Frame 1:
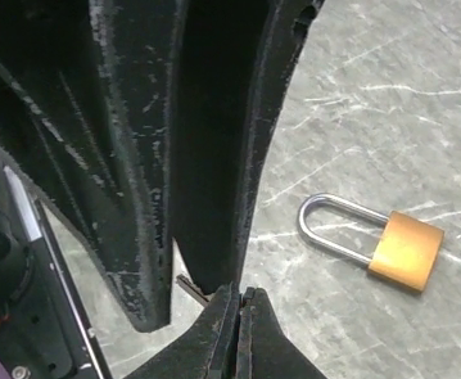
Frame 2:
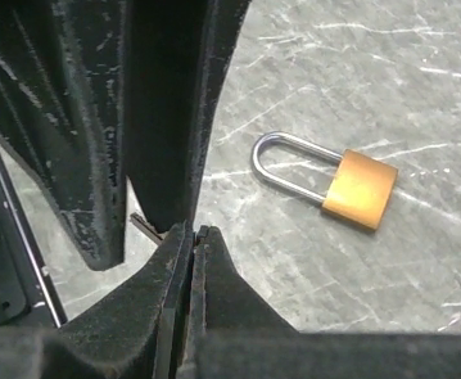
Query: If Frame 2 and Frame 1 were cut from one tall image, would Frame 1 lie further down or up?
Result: Up
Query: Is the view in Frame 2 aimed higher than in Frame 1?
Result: No
